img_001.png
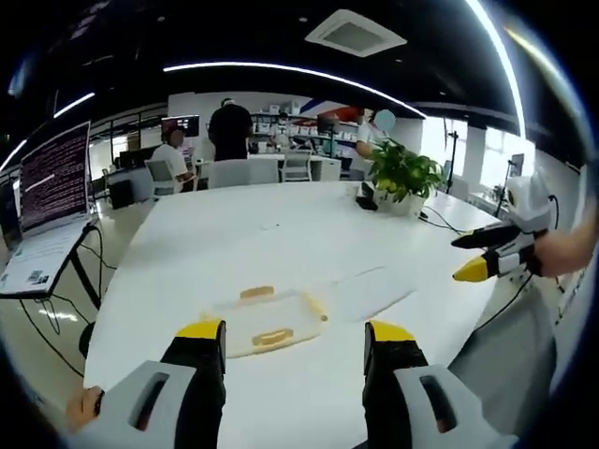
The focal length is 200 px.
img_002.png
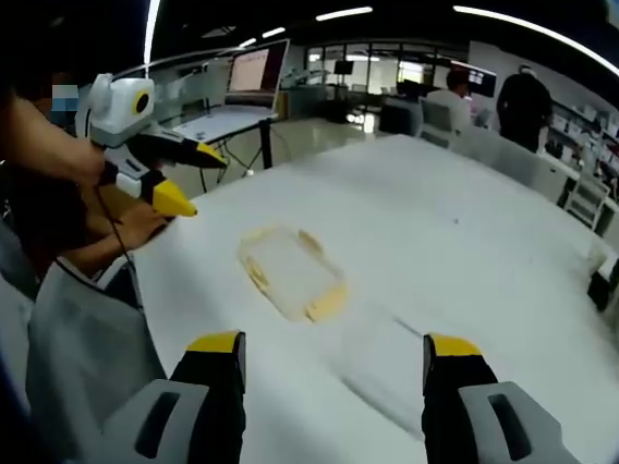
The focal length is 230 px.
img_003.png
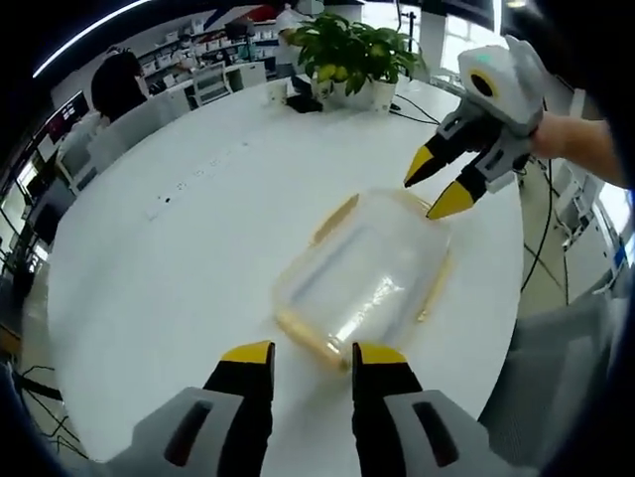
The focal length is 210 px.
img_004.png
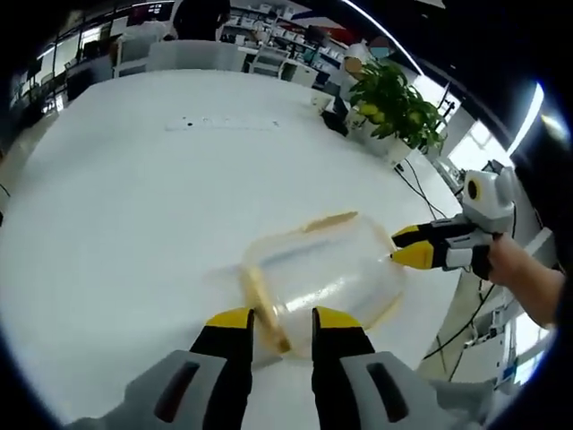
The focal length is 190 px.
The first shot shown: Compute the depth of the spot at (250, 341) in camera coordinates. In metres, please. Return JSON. {"estimate_m": 0.26}
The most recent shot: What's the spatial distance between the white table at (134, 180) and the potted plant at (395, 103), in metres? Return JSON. {"estimate_m": 0.65}
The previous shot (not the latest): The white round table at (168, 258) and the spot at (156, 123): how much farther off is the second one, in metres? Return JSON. {"estimate_m": 0.33}
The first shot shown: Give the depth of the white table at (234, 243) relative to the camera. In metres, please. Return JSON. {"estimate_m": 0.52}
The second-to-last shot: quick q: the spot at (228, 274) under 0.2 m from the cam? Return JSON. {"estimate": false}
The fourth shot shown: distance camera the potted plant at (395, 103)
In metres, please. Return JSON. {"estimate_m": 0.41}
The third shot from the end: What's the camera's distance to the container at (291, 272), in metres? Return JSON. {"estimate_m": 0.34}
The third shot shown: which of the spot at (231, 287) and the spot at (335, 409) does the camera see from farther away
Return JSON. {"estimate": "spot at (231, 287)"}
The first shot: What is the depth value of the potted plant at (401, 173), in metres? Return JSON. {"estimate_m": 0.72}
